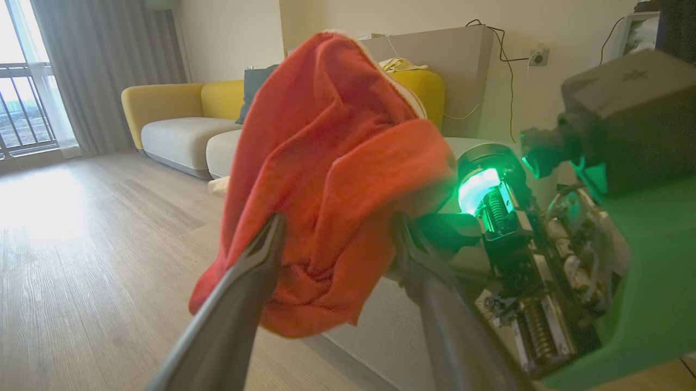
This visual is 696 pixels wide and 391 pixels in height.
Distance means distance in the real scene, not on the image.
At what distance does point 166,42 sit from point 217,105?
147.4 centimetres

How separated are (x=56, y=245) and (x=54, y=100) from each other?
2.361 m

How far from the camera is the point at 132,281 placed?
0.925 m

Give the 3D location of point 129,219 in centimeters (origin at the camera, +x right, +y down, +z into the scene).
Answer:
(-112.6, 16.7, 136.8)

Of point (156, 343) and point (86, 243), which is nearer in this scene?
point (156, 343)

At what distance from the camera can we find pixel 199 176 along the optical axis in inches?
71.11

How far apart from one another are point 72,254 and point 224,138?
0.866m

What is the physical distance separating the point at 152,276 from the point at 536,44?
206.8 centimetres

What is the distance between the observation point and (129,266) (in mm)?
1008

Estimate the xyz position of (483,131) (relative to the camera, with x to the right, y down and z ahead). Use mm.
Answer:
(857, -355, 1662)

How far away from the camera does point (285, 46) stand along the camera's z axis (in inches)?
86.99

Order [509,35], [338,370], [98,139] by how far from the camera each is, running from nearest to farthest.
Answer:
[338,370] < [509,35] < [98,139]

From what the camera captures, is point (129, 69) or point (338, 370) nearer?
point (338, 370)

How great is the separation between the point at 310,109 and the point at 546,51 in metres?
1.773

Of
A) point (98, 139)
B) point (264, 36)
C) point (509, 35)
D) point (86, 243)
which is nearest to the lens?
point (86, 243)

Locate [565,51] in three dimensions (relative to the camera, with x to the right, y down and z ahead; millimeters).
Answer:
(1115, -695, 1309)

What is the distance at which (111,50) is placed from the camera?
8.911 ft

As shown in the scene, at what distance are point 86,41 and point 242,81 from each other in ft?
6.171

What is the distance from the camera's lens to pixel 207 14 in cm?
271.2

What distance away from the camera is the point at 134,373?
615 millimetres

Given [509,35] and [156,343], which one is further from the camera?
[509,35]

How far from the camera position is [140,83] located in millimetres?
2973

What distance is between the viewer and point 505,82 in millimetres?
1520
